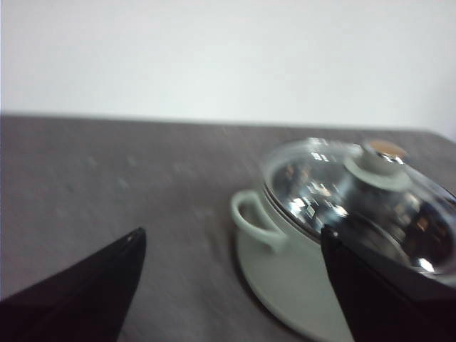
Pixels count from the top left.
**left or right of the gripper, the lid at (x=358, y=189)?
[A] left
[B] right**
[B]

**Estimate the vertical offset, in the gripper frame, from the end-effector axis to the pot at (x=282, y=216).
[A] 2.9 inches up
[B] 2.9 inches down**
[B]

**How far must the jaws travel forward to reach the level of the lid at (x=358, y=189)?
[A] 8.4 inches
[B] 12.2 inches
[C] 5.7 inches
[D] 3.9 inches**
[A]

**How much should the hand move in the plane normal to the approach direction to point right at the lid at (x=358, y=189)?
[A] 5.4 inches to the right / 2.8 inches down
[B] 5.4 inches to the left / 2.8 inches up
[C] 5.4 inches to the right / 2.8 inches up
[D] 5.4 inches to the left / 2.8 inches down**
[A]

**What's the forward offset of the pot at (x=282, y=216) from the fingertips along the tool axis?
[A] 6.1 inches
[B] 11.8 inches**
[A]

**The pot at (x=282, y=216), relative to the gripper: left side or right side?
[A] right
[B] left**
[A]

